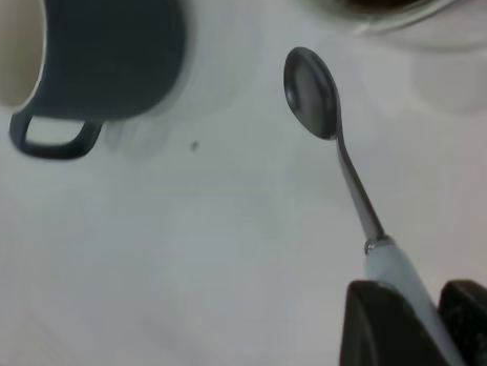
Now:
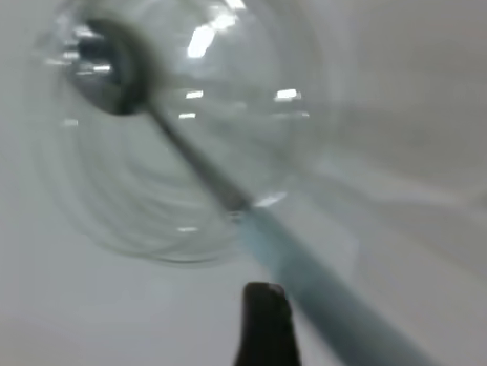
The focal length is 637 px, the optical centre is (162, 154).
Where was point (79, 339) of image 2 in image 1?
[316, 336]
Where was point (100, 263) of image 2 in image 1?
[339, 277]
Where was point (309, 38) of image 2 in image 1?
out of view
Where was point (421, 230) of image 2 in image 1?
out of view
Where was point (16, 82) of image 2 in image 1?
[279, 140]
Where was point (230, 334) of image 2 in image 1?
hidden
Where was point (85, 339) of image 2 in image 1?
[322, 336]
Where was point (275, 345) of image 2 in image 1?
on the gripper
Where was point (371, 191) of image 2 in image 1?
out of view
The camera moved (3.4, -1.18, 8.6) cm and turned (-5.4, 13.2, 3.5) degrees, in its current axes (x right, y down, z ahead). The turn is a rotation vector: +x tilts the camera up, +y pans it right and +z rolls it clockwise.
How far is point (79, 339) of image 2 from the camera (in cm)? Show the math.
Same point in image 1: (316, 336)
Lens distortion: small
Corrected for the turn = (316, 336) rotated by (5.4, -13.2, -3.5) degrees = (173, 263)
Shift in x = 173 - 79 = 94 px
Pixels from centre = 173 - 162 = 11 px
Depth = (focal length * move right - pixels from centre * move ahead) / shift = (637 * 3.4 - 11 * 8.6) / 94 = (2165.8 - 94.6) / 94 = 2071.2 / 94 = 22.0 cm
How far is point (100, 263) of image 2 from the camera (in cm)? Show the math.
Same point in image 1: (339, 277)
Lens distortion: small
Corrected for the turn = (339, 277) rotated by (5.4, -13.2, -3.5) degrees = (192, 206)
Shift in x = 192 - 100 = 92 px
Pixels from centre = 192 - 162 = 30 px
Depth = (focal length * move right - pixels from centre * move ahead) / shift = (637 * 3.4 - 30 * 8.6) / 92 = (2165.8 - 258) / 92 = 1907.8 / 92 = 20.7 cm
